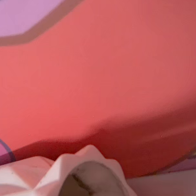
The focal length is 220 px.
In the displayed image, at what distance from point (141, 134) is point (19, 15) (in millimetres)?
89

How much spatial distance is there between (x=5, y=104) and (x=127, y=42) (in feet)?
0.252

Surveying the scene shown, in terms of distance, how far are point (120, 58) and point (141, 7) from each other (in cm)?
2.0

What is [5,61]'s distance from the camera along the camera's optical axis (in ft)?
0.301

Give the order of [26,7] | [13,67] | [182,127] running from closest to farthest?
[26,7]
[13,67]
[182,127]

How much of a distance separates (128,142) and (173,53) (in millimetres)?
67

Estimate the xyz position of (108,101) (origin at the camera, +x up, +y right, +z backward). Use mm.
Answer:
(-2, 4, -111)

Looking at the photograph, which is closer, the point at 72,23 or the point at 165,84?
the point at 72,23

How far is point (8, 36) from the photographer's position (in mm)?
81

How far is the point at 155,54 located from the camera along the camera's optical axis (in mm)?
86

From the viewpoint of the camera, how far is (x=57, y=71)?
0.312 ft

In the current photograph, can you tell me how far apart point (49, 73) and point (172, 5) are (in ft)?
0.169

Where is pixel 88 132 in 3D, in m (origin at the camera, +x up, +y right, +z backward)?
(-0.020, -0.007, -0.135)

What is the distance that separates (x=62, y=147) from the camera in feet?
0.506

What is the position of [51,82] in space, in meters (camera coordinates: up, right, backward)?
(0.007, -0.023, -0.102)

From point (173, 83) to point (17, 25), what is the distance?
0.214 ft

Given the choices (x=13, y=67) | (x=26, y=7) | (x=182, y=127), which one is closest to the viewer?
(x=26, y=7)

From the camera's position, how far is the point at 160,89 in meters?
0.102

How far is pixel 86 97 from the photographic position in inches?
4.30

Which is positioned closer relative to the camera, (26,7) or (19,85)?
(26,7)

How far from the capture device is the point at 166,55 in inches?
3.41

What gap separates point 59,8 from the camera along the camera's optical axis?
0.072 meters
